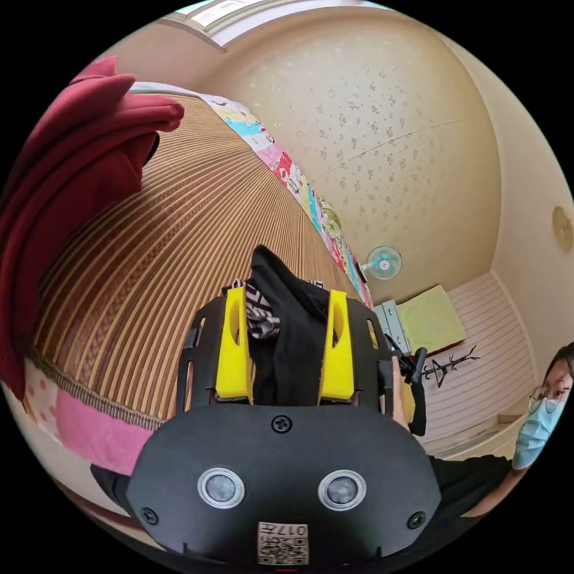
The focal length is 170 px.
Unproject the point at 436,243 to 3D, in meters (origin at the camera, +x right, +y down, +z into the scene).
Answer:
(1.904, -0.644, 1.638)

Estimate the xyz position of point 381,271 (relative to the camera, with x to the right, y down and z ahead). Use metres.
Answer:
(1.009, -0.231, 1.691)

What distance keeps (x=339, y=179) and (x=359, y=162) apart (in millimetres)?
245

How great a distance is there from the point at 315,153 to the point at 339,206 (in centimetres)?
56.9

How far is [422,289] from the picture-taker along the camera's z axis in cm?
226.7

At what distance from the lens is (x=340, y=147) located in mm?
1097

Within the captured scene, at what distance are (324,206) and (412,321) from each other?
7.139 ft

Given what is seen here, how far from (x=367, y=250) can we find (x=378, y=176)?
34.48 inches

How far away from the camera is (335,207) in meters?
1.53

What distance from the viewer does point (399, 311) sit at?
2431mm

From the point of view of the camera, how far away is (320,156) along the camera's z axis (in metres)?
1.18

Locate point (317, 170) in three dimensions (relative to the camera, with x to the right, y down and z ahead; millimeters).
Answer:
(251, -1103, 1275)

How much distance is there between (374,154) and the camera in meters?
1.09

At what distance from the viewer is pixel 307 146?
44.09 inches

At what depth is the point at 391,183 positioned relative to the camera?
1.26m

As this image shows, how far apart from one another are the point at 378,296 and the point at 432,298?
3.044ft

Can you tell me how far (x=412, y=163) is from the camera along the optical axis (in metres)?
1.06

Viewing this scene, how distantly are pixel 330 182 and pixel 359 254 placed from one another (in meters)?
0.93

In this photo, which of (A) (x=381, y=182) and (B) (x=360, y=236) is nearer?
(A) (x=381, y=182)

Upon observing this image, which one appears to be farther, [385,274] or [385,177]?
[385,274]

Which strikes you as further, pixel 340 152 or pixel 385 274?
pixel 385 274
